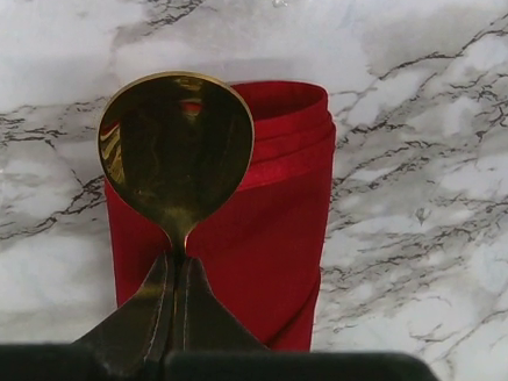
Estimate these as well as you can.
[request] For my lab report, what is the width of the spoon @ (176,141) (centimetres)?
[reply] Close to 4.1 cm.
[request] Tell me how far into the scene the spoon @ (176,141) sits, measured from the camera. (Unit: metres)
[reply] Estimated at 0.125 m.
